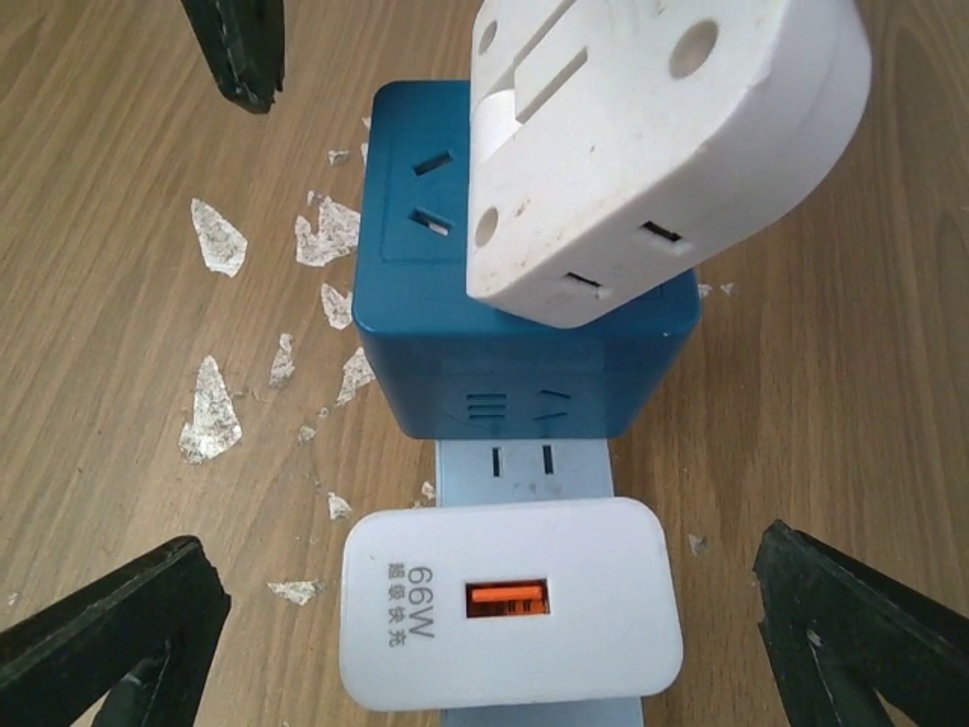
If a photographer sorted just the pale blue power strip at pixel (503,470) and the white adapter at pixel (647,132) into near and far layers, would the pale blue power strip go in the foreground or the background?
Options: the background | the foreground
the background
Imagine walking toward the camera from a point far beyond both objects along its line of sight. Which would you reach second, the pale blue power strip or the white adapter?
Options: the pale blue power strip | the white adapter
the white adapter
